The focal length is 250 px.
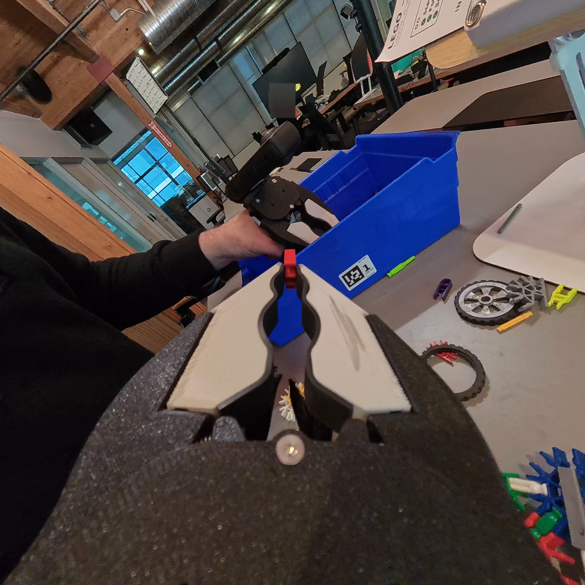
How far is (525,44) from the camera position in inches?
5.81

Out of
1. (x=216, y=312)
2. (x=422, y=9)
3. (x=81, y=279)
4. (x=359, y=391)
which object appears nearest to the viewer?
(x=359, y=391)

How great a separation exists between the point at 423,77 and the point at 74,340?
2.683 m

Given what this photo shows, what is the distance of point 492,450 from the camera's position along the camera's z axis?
0.153 metres

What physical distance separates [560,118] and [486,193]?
15.6cm

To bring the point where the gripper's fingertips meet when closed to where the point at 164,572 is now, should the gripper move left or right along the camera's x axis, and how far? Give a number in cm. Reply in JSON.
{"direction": "left", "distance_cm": 2.0}

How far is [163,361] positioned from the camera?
7.5cm

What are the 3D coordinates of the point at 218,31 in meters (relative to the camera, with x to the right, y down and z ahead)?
(-1.419, -4.978, 4.676)

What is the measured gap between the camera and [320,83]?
3943 mm

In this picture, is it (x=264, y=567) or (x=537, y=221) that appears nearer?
(x=264, y=567)

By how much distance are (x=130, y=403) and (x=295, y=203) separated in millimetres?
298

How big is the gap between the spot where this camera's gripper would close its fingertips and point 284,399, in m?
0.170

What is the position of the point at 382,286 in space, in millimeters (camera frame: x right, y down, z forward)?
(108, -7, 295)

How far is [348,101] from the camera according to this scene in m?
3.587

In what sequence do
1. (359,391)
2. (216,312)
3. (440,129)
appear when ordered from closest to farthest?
(359,391) → (216,312) → (440,129)

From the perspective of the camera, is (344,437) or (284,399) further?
(284,399)

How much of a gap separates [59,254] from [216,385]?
1.360 ft

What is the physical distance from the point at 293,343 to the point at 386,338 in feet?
0.797

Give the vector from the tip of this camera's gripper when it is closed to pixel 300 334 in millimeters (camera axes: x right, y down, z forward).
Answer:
(10, 70, 172)

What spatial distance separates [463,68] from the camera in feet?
5.059

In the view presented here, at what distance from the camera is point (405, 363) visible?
0.076 meters

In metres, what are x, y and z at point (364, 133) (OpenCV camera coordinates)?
(0.713, -1.573, 2.430)

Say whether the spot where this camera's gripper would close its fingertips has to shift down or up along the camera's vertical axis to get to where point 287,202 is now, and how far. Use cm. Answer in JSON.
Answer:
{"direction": "up", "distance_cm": 10.1}

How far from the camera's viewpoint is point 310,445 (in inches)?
2.03

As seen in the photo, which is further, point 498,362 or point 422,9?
point 422,9

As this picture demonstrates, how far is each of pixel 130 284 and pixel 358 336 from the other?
0.399 m

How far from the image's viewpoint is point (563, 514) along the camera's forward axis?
108 mm
